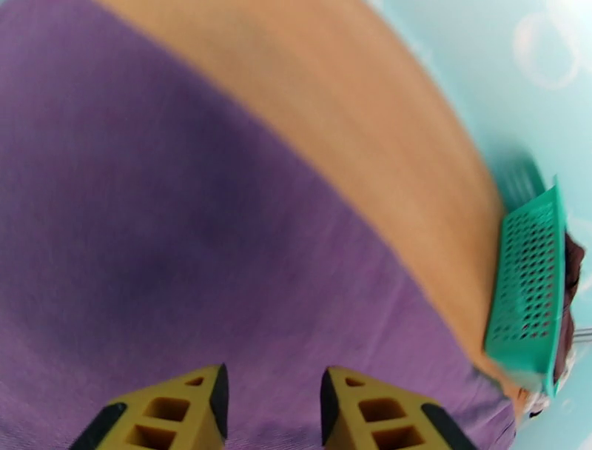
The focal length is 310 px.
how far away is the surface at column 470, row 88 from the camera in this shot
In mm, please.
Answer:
Roughly 311mm.
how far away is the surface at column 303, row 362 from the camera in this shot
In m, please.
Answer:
0.157m from the camera.
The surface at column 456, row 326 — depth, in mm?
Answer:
It's roughly 246mm from the lens.
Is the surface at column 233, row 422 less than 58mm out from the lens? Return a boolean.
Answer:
False
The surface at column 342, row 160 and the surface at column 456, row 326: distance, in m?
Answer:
I'd say 0.194m.
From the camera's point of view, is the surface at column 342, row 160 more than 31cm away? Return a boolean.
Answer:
False
